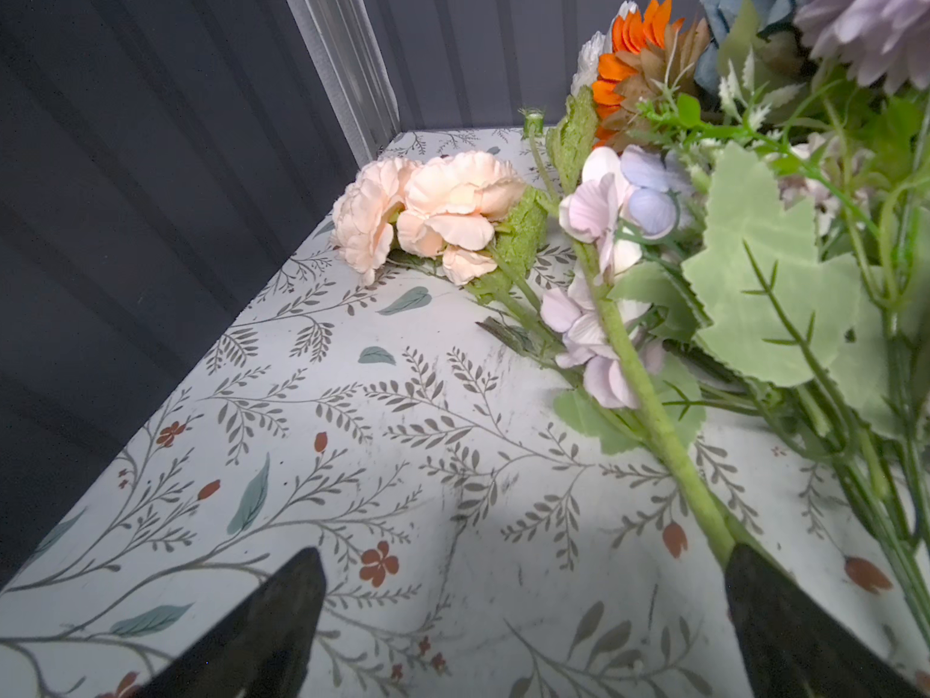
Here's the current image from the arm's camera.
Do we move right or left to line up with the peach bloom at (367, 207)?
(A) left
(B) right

(A) left

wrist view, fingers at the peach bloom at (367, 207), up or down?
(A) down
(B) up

(B) up

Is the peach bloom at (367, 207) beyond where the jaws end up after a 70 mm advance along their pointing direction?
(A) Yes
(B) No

(A) Yes

